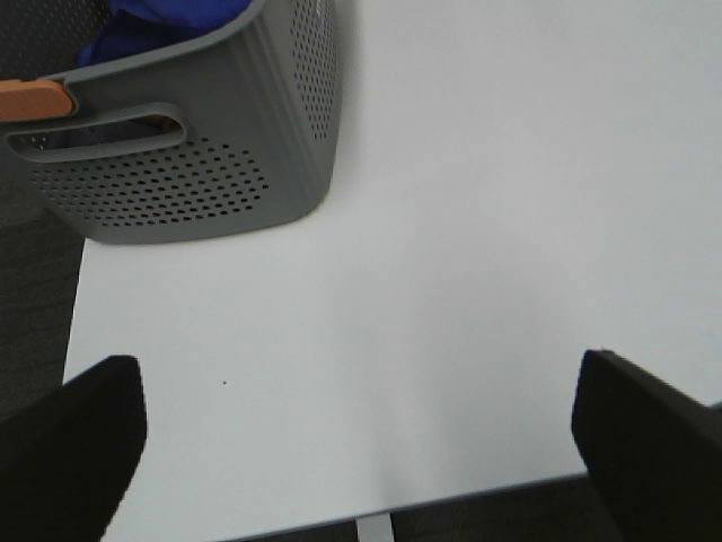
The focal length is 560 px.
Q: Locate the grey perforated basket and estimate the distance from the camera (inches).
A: <203, 171>, 15.5 inches
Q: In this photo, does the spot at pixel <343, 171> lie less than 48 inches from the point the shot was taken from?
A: Yes.
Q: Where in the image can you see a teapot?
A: Not found.
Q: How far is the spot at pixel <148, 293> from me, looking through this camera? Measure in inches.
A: 18.1 inches.
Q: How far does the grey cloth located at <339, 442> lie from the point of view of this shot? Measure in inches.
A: No grey cloth in view.
